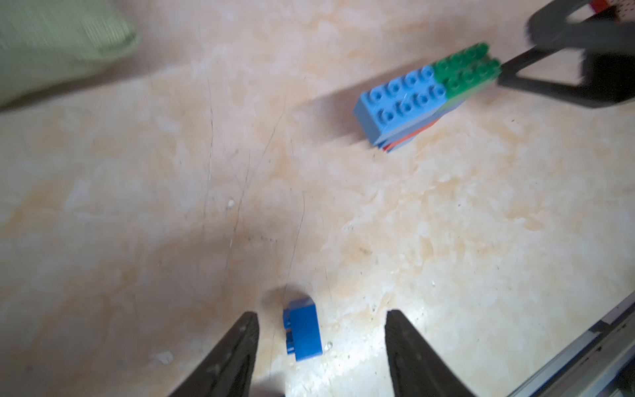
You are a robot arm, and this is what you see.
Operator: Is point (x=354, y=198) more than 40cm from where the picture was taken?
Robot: no
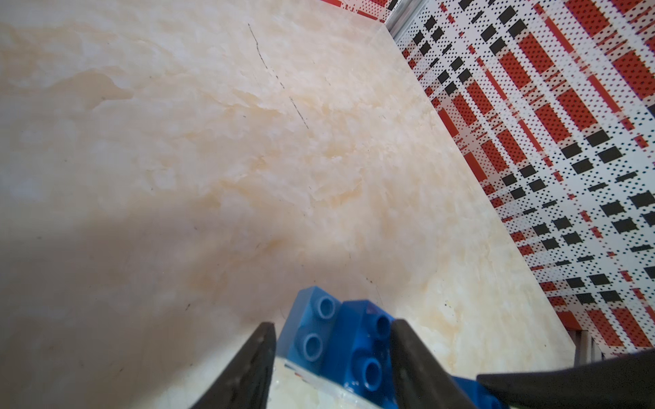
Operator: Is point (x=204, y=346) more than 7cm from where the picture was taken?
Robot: yes
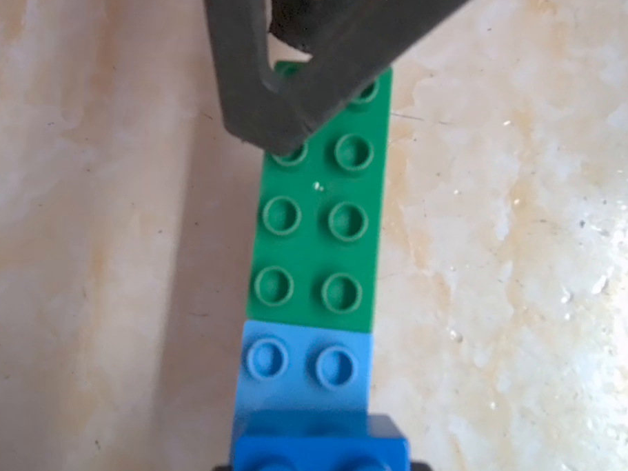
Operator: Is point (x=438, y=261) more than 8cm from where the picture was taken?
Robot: yes
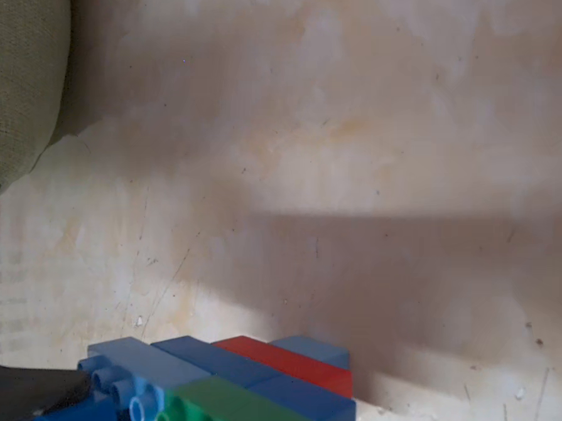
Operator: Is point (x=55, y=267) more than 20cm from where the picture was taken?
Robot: yes
